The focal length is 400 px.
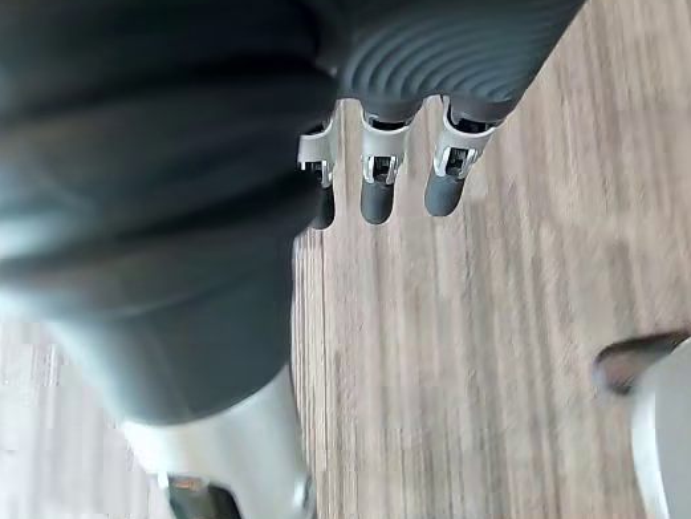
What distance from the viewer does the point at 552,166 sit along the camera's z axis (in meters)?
0.551

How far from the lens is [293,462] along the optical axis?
7.9cm

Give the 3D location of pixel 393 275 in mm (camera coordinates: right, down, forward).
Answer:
(74, 25, 609)

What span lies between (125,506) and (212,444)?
2.879 ft

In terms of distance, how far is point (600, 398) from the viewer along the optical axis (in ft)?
1.645

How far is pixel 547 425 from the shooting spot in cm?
51.8

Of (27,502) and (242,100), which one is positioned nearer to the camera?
(242,100)

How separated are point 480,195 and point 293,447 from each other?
557mm

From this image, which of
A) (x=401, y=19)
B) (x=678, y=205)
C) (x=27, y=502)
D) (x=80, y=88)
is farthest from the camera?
(x=27, y=502)

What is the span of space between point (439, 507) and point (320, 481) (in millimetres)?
179

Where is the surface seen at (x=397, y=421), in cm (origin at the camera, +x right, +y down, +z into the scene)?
(7.6, 23.5, 58.4)

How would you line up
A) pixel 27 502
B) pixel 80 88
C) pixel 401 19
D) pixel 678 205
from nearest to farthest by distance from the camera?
1. pixel 80 88
2. pixel 401 19
3. pixel 678 205
4. pixel 27 502

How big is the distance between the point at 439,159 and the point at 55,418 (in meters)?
0.995

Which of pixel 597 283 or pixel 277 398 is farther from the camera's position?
pixel 597 283

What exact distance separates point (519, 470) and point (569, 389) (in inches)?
4.89

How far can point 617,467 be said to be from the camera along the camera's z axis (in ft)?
1.597

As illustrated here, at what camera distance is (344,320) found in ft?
2.064

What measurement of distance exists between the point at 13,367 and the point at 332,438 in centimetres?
77.4

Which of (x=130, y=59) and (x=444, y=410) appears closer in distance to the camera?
(x=130, y=59)

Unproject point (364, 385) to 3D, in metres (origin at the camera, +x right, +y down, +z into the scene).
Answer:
(0.029, 0.191, 0.607)

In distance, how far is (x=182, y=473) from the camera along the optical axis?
0.218 feet

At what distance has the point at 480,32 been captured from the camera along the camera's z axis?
74 millimetres

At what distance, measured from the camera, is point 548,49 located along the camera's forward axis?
86 mm
